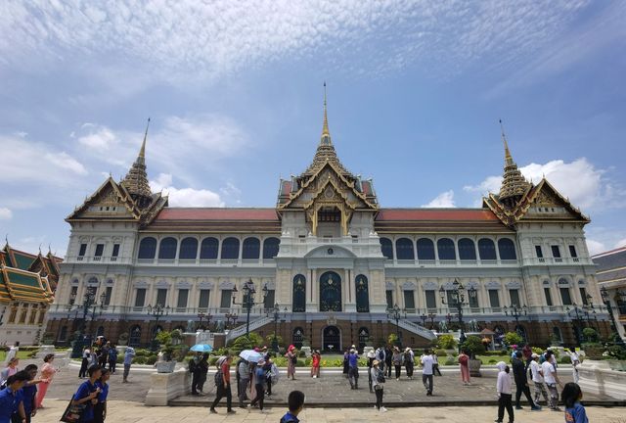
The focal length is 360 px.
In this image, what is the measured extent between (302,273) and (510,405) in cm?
2580

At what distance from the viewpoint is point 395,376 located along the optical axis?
58.4 feet

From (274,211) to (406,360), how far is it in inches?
1171

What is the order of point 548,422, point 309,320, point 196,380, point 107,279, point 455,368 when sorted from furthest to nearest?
point 107,279 > point 309,320 > point 455,368 > point 196,380 > point 548,422

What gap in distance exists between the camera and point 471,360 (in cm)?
1775

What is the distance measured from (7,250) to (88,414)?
53875mm

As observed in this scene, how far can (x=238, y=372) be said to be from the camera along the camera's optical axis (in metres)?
11.2

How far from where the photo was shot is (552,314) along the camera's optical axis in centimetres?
3516

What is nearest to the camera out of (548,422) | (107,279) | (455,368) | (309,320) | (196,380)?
(548,422)

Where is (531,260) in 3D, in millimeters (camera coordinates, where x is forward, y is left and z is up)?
(37500, -23082, -5215)

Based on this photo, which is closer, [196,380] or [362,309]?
[196,380]

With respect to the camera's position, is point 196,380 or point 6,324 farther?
point 6,324

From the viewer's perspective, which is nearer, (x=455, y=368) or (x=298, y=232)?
(x=455, y=368)

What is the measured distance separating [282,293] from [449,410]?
23.1m

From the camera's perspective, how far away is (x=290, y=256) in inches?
1344

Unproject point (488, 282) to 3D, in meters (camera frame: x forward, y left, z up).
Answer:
(37.84, -18.71, -7.56)

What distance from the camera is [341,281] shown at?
3312 cm

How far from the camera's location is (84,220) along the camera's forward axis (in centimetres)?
3903

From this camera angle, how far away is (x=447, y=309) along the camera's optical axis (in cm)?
3600

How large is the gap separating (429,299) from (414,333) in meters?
8.04

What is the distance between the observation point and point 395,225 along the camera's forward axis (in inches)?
1603

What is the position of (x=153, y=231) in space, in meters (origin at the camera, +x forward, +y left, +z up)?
(39.44, 17.76, -2.23)

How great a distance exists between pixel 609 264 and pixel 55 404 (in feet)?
222
